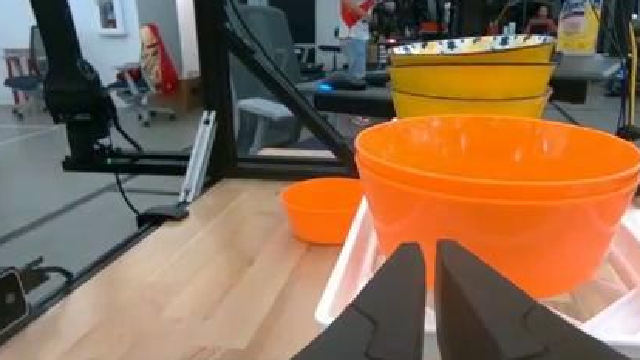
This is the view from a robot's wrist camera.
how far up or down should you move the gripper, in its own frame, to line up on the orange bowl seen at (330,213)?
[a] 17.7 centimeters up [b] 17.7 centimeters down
[b] 17.7 centimeters down
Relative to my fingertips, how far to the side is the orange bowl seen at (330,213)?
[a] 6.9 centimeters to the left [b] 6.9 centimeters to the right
[a] 6.9 centimeters to the left
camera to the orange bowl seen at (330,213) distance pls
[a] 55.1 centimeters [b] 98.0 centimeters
[a] 55.1 centimeters
